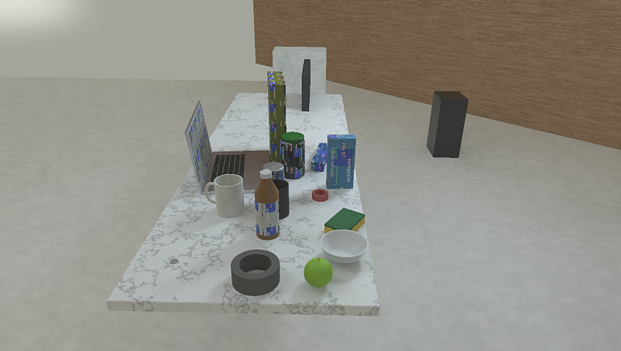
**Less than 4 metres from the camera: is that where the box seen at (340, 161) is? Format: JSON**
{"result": true}

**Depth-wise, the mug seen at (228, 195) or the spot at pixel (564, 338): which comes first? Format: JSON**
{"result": "mug seen at (228, 195)"}

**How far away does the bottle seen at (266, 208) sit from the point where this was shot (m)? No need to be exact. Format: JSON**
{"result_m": 1.2}

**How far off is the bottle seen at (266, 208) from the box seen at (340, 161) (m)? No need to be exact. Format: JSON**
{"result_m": 0.4}

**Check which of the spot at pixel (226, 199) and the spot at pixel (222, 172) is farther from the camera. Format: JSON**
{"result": "spot at pixel (222, 172)"}

